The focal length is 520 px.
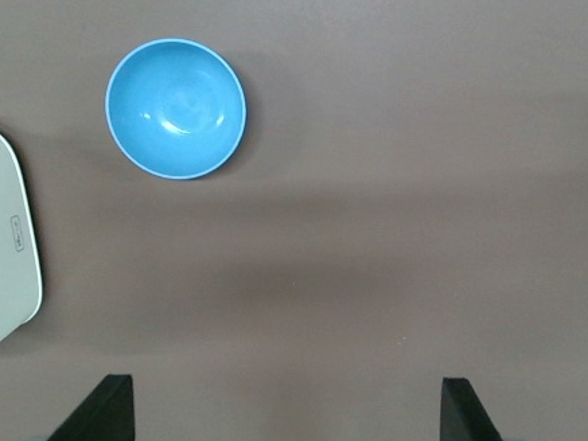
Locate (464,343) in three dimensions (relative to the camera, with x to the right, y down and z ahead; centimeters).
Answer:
(20.2, 14.5, 61.4)

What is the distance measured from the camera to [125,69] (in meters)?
0.50

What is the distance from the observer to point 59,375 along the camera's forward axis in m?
0.65

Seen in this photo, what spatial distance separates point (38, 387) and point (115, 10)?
0.45 metres

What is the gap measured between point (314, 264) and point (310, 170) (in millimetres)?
108

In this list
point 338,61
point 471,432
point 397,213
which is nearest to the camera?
point 471,432

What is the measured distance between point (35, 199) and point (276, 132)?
278 mm

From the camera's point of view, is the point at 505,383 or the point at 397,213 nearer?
the point at 397,213

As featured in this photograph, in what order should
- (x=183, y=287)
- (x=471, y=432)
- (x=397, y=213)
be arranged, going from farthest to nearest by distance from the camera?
(x=183, y=287), (x=397, y=213), (x=471, y=432)

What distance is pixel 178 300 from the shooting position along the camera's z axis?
616 mm

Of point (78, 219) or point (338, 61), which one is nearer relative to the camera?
point (338, 61)

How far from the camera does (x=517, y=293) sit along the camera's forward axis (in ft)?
1.95

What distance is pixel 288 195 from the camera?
574 millimetres

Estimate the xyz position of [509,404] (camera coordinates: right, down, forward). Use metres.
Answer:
(0.263, 0.224, 0.633)

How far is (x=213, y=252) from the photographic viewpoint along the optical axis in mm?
597

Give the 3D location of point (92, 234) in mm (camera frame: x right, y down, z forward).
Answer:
(-226, 15, 598)

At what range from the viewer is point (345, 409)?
2.117 feet

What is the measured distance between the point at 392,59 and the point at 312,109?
97 mm

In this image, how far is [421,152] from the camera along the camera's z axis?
0.55 m

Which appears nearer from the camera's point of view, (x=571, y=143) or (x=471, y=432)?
(x=471, y=432)

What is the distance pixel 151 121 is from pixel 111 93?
0.171ft

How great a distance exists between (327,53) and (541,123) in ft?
0.79

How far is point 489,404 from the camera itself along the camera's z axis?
0.64 meters
